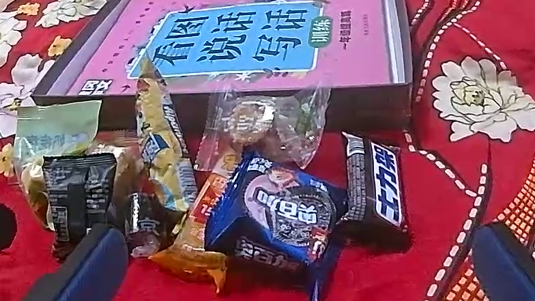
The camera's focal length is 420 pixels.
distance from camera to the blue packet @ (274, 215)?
201 millimeters
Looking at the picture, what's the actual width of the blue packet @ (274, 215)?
67 millimeters
